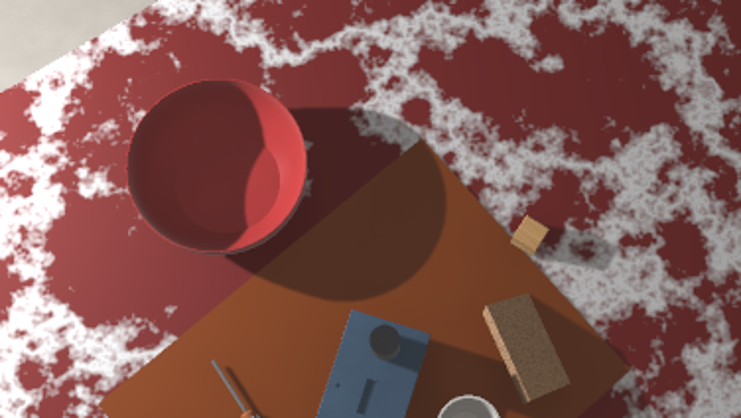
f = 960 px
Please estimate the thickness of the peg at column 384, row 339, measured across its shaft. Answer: Approximately 3 cm
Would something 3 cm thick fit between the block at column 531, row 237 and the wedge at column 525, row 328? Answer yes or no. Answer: Yes
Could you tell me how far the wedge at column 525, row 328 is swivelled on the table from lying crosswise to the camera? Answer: Approximately 67°
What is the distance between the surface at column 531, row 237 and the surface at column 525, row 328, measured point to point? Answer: Approximately 11 cm
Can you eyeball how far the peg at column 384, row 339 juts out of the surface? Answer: Approximately 6 cm
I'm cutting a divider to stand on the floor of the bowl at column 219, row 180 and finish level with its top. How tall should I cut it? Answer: Approximately 8 cm
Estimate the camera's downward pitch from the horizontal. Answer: Approximately 75°
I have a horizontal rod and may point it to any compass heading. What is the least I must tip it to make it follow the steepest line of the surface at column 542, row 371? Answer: Approximately 45°
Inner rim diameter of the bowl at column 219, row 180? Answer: Approximately 21 cm
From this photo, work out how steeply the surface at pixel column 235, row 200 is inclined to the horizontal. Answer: Approximately 0°
